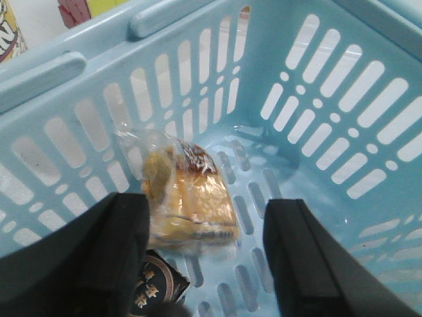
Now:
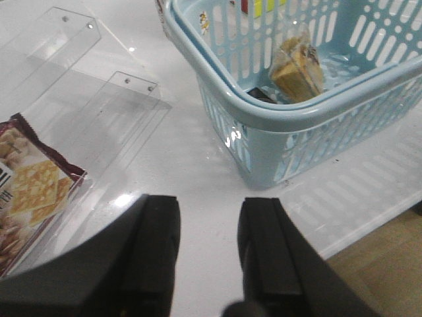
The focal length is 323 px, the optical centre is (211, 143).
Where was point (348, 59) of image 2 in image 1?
[261, 135]
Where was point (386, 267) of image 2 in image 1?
hidden
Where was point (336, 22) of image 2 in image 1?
[240, 86]
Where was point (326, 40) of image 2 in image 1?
[228, 111]
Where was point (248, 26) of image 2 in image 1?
[83, 153]
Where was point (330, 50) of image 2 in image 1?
[234, 122]
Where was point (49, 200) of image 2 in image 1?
out of view
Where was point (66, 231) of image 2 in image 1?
out of view
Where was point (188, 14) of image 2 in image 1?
out of view
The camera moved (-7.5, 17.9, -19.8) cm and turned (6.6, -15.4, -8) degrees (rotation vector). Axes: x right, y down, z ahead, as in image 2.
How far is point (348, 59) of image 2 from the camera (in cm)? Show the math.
In image 1: (261, 135)
Lens distortion: small
With the camera's turn undone = (261, 135) rotated by (-6.6, 15.4, 8) degrees = (354, 187)
Parallax in y = 187 − 59 = 128 px
Pixels from centre = 187 − 143 = 44 px
Depth = (focal length × move down − pixels from centre × move ahead) ÷ parallax = (323 × 17.9 − 44 × (-19.8)) ÷ 128 = (5781.7 − (-871.2)) ÷ 128 = 6652.9 ÷ 128 = 52.0 cm
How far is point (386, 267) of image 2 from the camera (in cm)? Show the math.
In image 1: hidden, so can't triangulate
Depth by eye ≈ 104.7 cm
